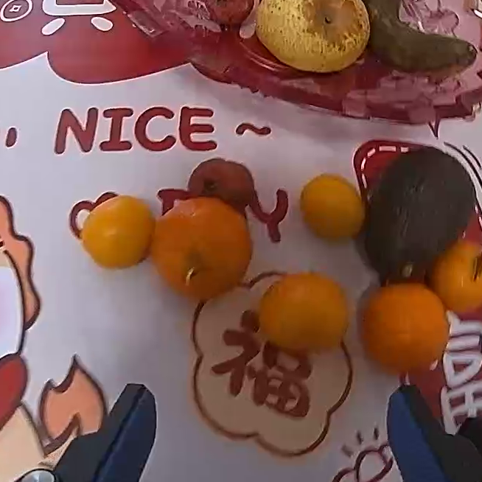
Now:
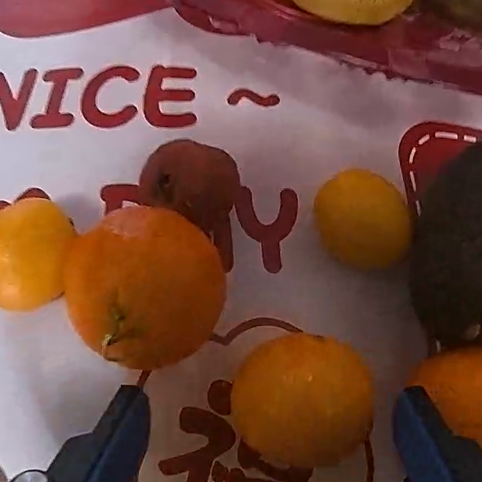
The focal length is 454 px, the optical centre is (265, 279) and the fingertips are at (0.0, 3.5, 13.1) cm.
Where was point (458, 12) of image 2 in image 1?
[394, 59]
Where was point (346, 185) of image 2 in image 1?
[319, 185]
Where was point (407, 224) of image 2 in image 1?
[362, 210]
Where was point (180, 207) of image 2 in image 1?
[224, 200]
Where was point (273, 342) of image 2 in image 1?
[281, 285]
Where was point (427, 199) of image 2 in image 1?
[375, 193]
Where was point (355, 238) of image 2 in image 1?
[327, 220]
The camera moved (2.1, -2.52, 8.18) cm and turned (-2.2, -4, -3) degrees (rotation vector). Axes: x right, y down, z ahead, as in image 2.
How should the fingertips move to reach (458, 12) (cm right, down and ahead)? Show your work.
Same point in image 1: (394, 59)
Lens distortion: too large to triangulate
Depth ~ 16.9 cm
Right of the camera ~ 8.9 cm
Down from the camera ~ -12.3 cm
From the fingertips = (right, down, depth) - fingertips = (8.9, -12.3, 16.9) - (0.0, 3.5, 13.1) = (8.9, -15.8, 3.8) cm
Between the fingers? no
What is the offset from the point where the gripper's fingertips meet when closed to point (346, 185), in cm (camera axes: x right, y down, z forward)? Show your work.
Same point in image 1: (319, 185)
Lens distortion: small
With the camera's turn undone = (319, 185) rotated by (2.2, 4, 3) degrees = (358, 169)
Shift in y = 169 - 185 = -16 px
Pixels from centre = 169 - 279 = -110 px
Depth = (focal length * move down - pixels from centre * move ahead) / shift = (454 * (-2.52) - (-110) * 8.18) / (-16) = (-1144.08 - (-899.8)) / (-16) = -244.28 / (-16) = 15.3 cm
Right of the camera = (x - centre x) * depth / focal length = (346 - 265) * 15.3 / 454 = 2.7 cm
Down from the camera = (y - centre y) * depth / focal length = (185 - 279) * 15.3 / 454 = -3.2 cm
From the fingertips = (right, down, depth) - fingertips = (2.7, -3.2, 15.3) - (0.0, 3.5, 13.1) = (2.7, -6.7, 2.2) cm
Between the fingers? no
